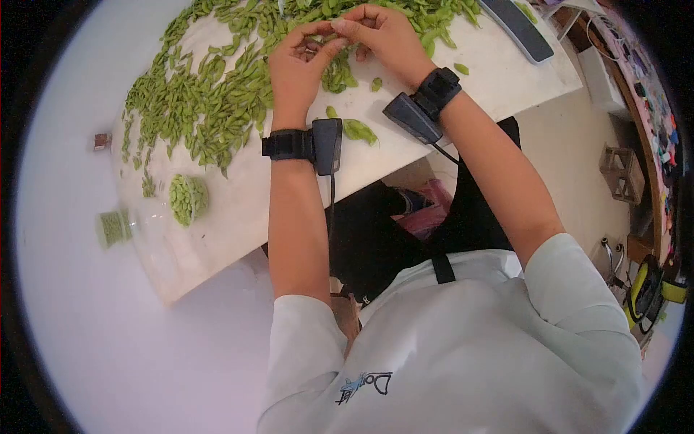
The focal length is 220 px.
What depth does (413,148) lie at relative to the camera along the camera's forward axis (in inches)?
10.88

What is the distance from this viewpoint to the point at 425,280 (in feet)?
1.23

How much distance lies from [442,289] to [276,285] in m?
0.25

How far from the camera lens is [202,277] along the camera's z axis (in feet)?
1.32

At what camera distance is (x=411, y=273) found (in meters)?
0.41

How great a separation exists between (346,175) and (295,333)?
208 millimetres

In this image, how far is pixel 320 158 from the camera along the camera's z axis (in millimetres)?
257

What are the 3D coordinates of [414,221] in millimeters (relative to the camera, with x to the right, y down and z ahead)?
(160, -17, 601)

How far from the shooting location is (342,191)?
0.987 feet

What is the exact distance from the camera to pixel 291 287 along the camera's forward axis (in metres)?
0.28

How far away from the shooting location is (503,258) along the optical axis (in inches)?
13.86

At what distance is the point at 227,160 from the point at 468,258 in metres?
0.46

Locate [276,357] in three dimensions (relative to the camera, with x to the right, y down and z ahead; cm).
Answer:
(-8.7, 14.2, 20.2)

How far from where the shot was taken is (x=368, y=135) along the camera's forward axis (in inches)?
10.52

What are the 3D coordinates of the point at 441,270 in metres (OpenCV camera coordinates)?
(0.150, 0.077, 0.368)
